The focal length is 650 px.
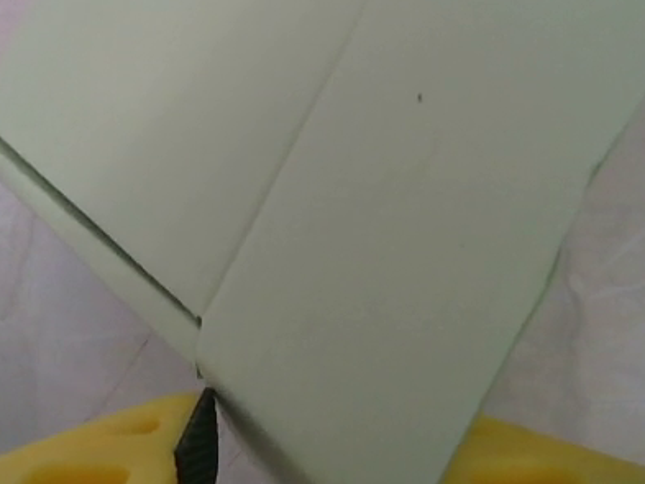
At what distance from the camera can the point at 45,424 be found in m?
0.156

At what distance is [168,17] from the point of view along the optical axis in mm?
101

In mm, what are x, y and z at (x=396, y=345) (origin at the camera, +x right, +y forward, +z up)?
(8, 71, -11)

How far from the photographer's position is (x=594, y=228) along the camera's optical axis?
128mm

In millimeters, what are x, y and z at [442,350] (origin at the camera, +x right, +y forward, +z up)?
(12, 69, -11)

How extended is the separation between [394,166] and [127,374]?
0.339 feet

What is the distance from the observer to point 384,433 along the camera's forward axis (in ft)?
0.231

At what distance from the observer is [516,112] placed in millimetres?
68

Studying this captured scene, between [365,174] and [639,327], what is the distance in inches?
2.78

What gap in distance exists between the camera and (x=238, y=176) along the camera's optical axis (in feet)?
0.289

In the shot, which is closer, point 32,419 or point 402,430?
point 402,430

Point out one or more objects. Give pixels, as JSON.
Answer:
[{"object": "box", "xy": [399, 117]}]

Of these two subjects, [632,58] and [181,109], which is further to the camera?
[181,109]

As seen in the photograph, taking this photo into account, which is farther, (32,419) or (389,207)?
(32,419)

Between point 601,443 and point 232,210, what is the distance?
76 millimetres

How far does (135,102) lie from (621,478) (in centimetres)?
8.3

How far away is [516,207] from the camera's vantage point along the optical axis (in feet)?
0.219

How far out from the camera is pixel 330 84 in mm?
81
